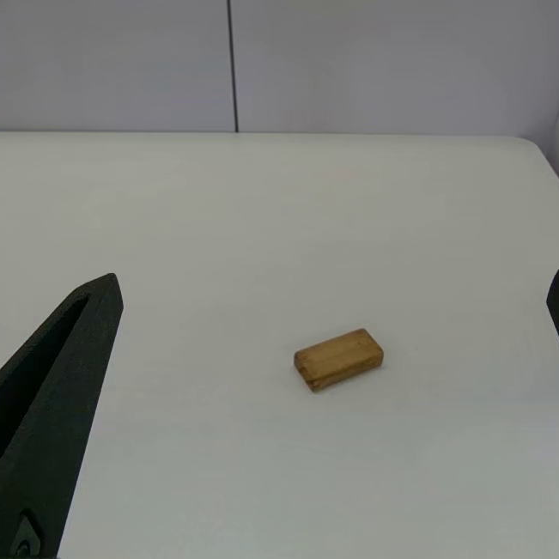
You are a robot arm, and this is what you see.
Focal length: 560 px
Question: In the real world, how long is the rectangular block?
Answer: 6.3 cm

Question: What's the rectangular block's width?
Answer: 3.3 cm

